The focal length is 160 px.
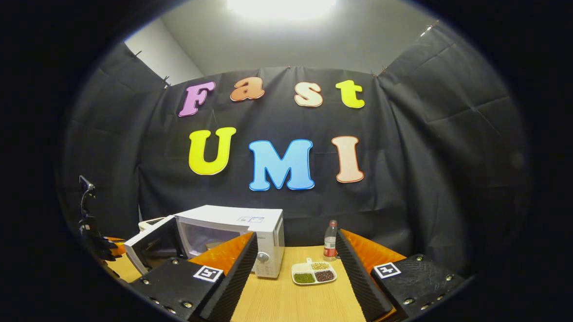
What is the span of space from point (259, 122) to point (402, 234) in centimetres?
113.8

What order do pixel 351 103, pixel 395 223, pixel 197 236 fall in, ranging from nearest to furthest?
1. pixel 197 236
2. pixel 395 223
3. pixel 351 103

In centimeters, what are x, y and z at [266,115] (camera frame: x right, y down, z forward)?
(-12.3, -30.8, 88.9)

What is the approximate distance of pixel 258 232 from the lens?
16.08 inches

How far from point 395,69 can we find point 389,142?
608 mm

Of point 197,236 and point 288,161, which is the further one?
point 288,161

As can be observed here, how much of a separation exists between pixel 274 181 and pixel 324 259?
0.501 m

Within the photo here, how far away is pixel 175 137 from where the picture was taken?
2.790ft

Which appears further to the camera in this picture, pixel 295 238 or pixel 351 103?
pixel 351 103

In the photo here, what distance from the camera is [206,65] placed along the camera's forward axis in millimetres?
1930

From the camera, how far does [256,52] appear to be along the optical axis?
5.921 ft

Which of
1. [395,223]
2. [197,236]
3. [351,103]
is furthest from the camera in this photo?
[351,103]

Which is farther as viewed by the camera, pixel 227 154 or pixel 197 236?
pixel 227 154

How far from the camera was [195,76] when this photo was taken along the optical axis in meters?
1.937

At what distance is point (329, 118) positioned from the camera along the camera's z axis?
88.2cm

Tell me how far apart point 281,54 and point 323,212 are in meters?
2.426

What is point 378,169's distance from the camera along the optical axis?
786 mm

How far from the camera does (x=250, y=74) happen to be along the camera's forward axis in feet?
3.192

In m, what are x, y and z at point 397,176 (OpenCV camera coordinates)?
(0.631, 0.092, 0.730)

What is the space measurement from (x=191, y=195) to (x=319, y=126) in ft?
2.920

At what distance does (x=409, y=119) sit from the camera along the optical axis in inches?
26.40

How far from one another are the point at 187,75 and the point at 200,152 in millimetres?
2038

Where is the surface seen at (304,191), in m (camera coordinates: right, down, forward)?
(0.096, 0.181, 0.796)
